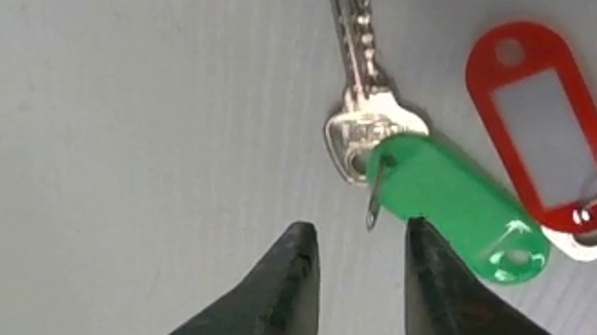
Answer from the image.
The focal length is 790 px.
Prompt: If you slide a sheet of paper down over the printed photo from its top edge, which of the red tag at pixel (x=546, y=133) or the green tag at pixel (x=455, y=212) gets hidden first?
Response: The red tag

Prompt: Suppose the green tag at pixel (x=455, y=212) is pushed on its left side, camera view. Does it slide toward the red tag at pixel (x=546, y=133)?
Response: Yes

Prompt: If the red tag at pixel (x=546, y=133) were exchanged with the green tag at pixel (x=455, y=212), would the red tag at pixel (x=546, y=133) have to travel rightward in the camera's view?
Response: No

